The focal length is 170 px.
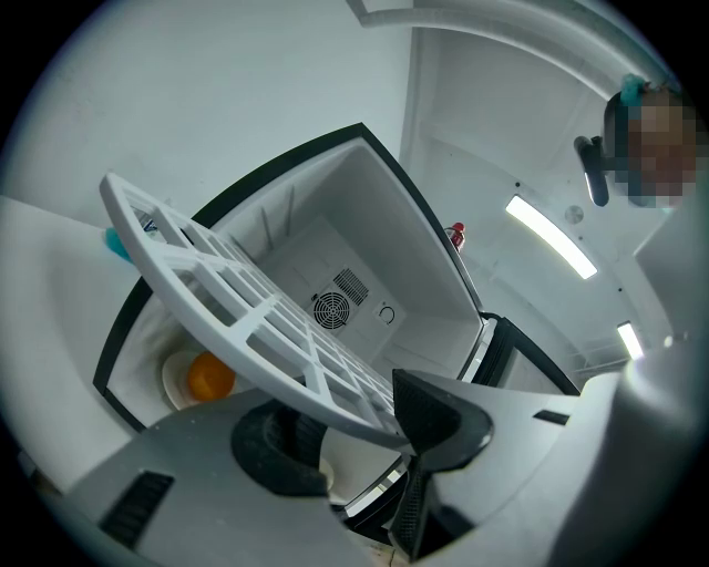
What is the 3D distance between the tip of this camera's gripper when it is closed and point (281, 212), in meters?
0.193

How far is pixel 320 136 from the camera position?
0.491 ft

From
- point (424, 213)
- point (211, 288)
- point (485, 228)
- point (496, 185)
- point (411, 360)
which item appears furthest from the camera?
point (485, 228)

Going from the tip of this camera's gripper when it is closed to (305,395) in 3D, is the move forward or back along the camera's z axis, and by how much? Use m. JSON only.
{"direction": "back", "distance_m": 0.052}

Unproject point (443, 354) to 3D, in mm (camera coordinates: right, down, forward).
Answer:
(163, 133, 283)

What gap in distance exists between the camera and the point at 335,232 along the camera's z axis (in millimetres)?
368

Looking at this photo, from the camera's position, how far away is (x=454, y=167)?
1.644 m

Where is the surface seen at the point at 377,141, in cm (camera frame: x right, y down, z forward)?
(2.6, -19.0, 18.0)

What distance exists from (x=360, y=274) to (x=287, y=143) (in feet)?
2.200

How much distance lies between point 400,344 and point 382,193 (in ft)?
1.068

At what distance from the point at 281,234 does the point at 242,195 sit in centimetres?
14.5

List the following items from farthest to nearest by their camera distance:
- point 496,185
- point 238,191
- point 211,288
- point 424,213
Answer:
point 496,185 → point 424,213 → point 238,191 → point 211,288

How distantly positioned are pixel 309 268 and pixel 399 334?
27.2 centimetres

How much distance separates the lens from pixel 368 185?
218mm

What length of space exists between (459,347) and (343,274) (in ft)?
0.920

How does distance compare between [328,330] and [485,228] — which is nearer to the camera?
[328,330]

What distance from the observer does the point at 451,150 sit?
1.501 meters

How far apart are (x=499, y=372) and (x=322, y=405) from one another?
0.295 meters

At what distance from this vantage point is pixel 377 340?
410mm

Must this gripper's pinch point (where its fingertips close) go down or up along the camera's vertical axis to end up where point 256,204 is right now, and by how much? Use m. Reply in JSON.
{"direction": "up", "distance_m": 0.127}

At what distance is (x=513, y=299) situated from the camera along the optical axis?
2.252 metres

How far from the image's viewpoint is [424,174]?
78.29 inches

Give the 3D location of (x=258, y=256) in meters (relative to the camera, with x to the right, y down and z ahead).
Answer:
(-0.166, -0.048, 0.255)

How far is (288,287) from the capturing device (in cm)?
32.6

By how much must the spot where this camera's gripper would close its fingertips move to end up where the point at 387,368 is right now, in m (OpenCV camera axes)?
(0.059, 0.136, 0.243)

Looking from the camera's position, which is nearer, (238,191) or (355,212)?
(238,191)

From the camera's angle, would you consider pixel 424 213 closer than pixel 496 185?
Yes
